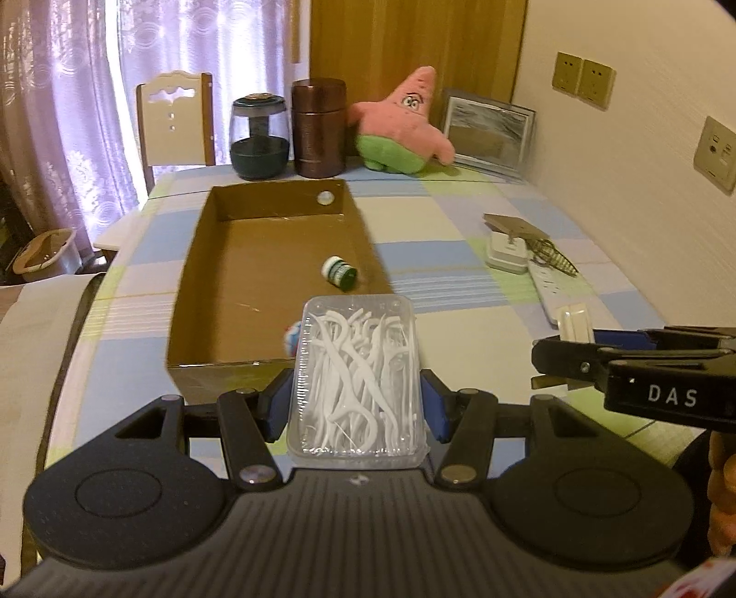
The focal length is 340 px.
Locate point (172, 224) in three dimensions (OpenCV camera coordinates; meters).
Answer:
(-0.314, -0.112, 0.511)

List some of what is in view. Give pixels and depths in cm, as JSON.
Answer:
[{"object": "cardboard tray", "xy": [193, 295], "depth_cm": 35.0}]

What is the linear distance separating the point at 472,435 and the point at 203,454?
26.3 cm

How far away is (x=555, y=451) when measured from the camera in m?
0.06

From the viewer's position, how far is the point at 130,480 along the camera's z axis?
4.9cm

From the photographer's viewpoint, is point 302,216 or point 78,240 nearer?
point 302,216

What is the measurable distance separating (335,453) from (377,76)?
0.73m

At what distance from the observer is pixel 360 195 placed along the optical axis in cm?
60.9

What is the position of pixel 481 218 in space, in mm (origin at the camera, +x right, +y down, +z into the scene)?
(217, -129, 571)

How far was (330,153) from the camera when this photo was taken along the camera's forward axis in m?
0.64

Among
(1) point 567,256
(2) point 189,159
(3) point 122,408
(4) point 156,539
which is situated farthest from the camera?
(2) point 189,159

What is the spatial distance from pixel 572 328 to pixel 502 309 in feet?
0.85

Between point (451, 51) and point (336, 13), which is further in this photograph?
point (451, 51)

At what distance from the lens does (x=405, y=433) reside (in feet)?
0.40

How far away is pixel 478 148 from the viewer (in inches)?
27.74

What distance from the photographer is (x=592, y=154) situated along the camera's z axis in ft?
1.69

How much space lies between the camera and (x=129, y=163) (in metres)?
1.28

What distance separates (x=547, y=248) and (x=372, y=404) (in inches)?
18.30
